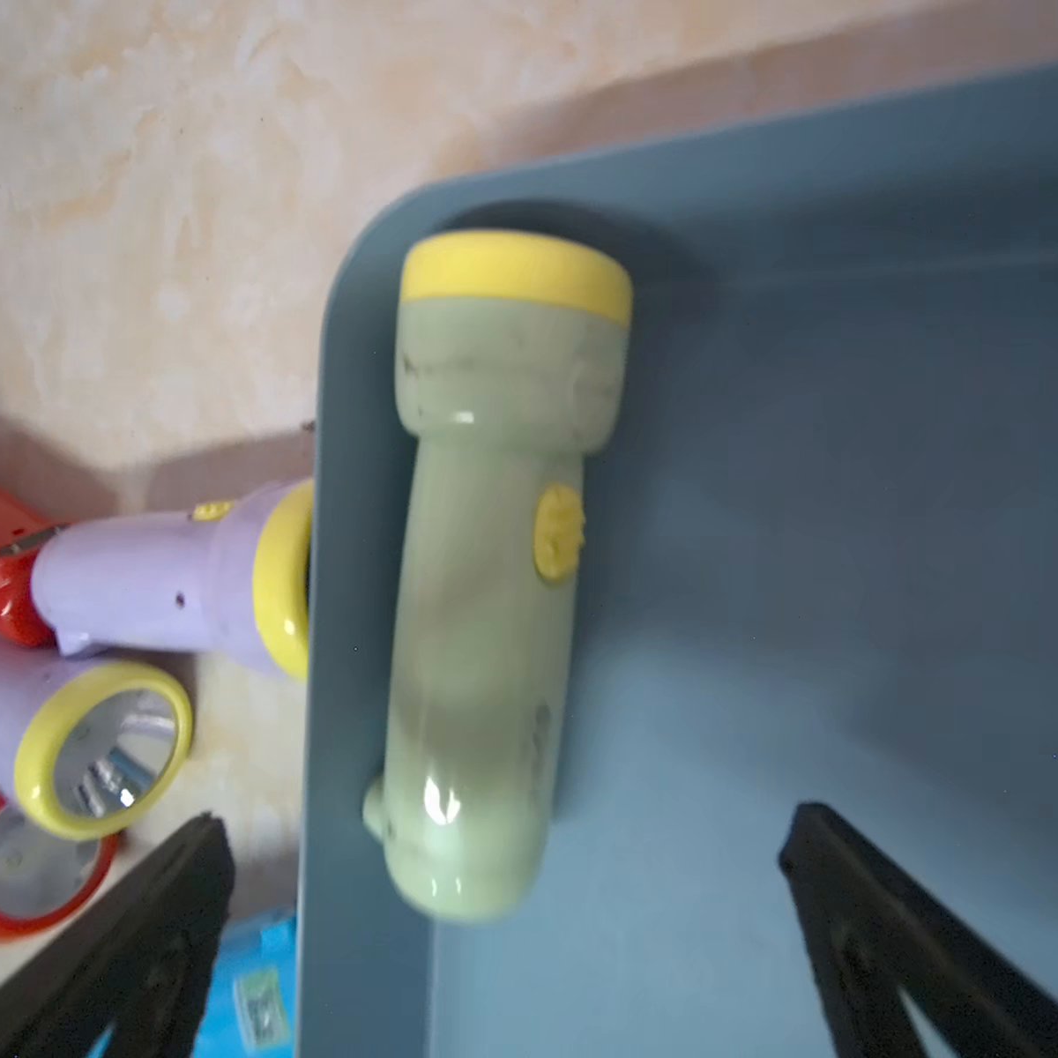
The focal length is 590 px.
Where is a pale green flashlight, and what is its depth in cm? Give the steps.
Pixel: (489, 567)
Edges: (450, 920), (523, 232)
Apparent size = √((523 - 450)² + (920 - 232)²) = 692 px
Physical size ≈ 11.8 cm
Depth = focal length · physical size / apparent size = 590 · 11.8 / 692 = 10.1 cm
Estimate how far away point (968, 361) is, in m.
0.103
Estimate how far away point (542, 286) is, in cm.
9.8
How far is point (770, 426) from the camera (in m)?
0.117
